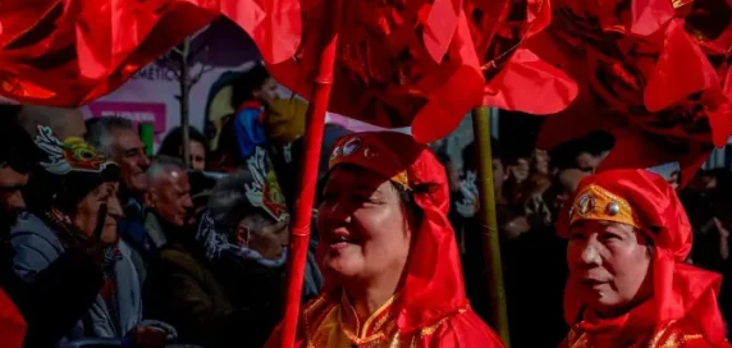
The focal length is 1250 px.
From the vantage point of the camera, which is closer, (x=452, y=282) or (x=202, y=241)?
(x=452, y=282)

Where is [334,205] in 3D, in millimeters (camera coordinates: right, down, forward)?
(-88, 88, 3519)

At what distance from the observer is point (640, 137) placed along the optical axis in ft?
14.6

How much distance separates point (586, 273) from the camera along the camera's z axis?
4195 millimetres

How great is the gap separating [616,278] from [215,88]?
516cm

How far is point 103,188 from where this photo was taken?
190 inches

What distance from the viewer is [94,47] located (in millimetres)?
2743

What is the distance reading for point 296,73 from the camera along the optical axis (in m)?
3.32

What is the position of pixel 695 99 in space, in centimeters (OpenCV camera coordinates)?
(109, -25, 419)

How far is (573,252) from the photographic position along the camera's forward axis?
427cm

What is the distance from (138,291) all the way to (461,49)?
2434 mm

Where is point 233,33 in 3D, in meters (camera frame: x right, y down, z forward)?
(-0.94, -1.00, 8.90)

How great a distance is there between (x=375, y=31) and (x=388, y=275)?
0.68 m

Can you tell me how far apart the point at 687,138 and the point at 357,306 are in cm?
149

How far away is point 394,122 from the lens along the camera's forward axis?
3644mm

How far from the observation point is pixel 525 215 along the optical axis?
6801 millimetres

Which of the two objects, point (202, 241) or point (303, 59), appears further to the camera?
point (202, 241)

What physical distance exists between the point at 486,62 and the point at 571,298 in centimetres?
129

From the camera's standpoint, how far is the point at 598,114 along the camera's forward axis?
14.4ft

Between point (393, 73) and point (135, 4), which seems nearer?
point (135, 4)

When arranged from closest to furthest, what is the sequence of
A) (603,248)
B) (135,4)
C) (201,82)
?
1. (135,4)
2. (603,248)
3. (201,82)

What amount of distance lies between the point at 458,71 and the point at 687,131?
59.0 inches

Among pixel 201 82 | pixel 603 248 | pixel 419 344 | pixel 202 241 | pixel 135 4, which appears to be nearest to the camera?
pixel 135 4
